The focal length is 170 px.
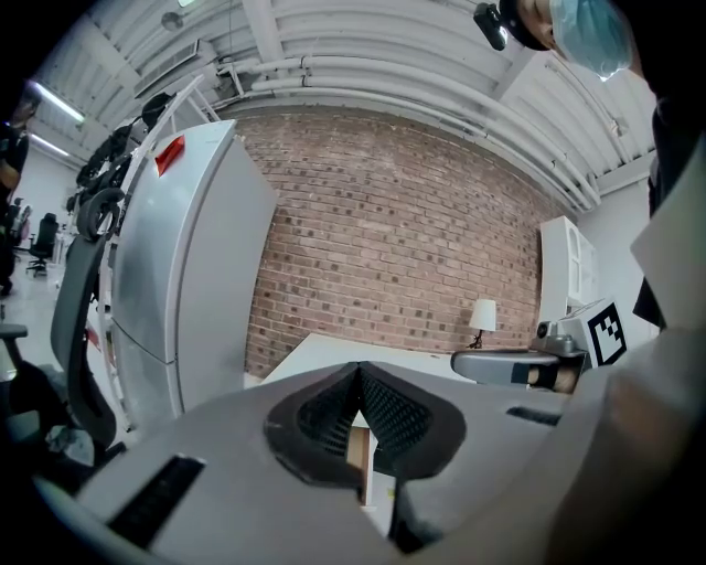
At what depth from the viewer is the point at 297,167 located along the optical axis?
39.64 inches

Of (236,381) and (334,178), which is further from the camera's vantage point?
(334,178)

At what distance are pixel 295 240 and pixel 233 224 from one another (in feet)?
1.349

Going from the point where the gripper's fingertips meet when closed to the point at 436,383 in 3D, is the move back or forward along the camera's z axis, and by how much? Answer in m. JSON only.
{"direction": "back", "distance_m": 0.039}

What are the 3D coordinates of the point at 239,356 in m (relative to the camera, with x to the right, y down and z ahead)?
(-0.668, 0.449, 0.806)

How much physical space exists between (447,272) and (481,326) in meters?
0.395

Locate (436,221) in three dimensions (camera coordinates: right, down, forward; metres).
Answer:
(0.547, -0.396, 1.020)

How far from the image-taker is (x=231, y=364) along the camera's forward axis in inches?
28.28

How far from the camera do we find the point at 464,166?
106.3cm

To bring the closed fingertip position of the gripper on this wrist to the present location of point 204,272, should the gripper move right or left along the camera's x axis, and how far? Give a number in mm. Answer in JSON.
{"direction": "left", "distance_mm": 560}

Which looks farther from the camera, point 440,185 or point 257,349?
point 440,185

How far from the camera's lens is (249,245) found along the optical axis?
758 mm

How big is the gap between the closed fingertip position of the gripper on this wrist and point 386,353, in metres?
0.834

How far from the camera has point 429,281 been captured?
99.5cm

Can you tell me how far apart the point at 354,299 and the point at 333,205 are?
0.602 metres

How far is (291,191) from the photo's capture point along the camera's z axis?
995 mm

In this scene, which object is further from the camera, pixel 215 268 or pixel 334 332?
pixel 334 332

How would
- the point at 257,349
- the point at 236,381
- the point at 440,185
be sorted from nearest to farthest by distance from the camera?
1. the point at 236,381
2. the point at 257,349
3. the point at 440,185

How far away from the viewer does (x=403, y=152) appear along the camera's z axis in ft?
3.426

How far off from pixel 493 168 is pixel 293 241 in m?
1.819

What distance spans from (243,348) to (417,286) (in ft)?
3.664

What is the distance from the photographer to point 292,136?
3.355ft

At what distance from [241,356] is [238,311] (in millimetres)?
300

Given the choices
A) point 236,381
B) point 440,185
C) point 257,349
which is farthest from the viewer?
point 440,185

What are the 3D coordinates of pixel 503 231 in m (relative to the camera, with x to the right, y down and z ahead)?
(1.190, -0.392, 1.043)

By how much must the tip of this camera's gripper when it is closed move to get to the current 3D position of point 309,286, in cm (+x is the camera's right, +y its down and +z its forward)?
(-27.7, -1.6, 85.6)

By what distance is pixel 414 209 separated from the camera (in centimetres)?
101.9
